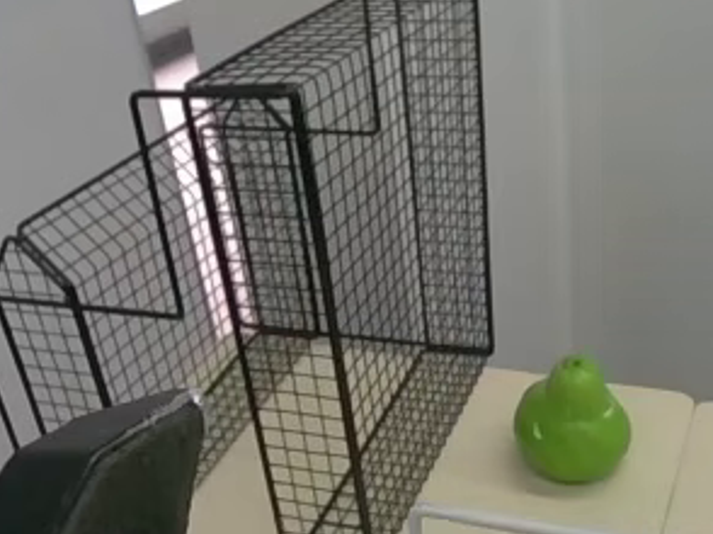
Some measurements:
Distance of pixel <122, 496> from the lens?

7.7 cm

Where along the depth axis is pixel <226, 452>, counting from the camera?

68.7 cm

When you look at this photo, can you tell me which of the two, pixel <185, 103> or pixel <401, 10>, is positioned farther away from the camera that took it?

pixel <401, 10>

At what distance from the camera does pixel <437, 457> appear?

64.8 cm

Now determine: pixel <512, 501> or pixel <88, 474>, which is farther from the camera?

pixel <512, 501>

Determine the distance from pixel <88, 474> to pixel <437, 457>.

59.2 cm

